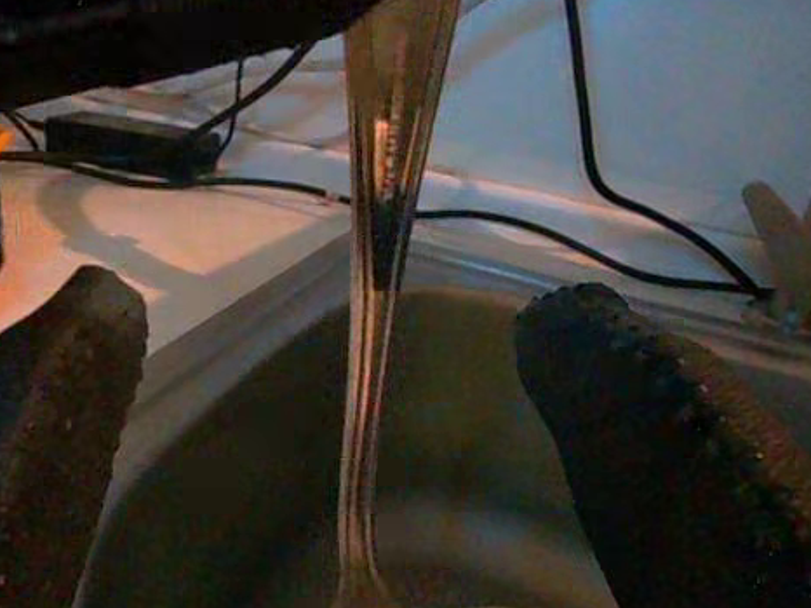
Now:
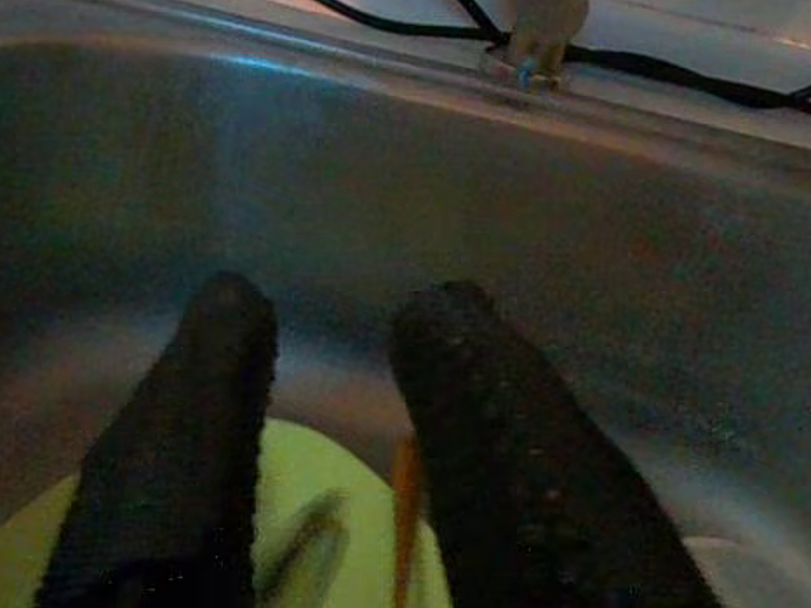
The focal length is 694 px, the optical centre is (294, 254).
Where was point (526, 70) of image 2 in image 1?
[790, 325]
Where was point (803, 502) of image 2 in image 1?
out of view
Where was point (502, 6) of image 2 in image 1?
[758, 266]
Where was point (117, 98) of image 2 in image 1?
[444, 334]
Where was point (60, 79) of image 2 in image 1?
[407, 320]
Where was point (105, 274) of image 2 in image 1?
[418, 468]
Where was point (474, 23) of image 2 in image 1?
[733, 279]
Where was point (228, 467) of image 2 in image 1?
on the gripper
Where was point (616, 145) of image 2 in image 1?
out of view
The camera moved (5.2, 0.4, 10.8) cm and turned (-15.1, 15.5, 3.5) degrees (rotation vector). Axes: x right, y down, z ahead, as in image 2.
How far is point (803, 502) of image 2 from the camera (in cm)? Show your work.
In image 1: out of view, so can't triangulate
Depth by eye: about 31.6 cm
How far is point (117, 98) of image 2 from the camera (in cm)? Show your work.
In image 1: (444, 334)
Lens distortion: small
Without the rotation = (444, 334) rotated by (15.1, -15.5, -3.5) degrees = (252, 146)
Shift in x = 252 - 117 = 135 px
Pixels from centre = 252 - 294 = -42 px
Depth = (focal length * move right - pixels from centre * move ahead) / shift = (694 * 5.2 - (-42) * 10.8) / 135 = (3608.8 - (-453.6)) / 135 = 4062.4 / 135 = 30.1 cm
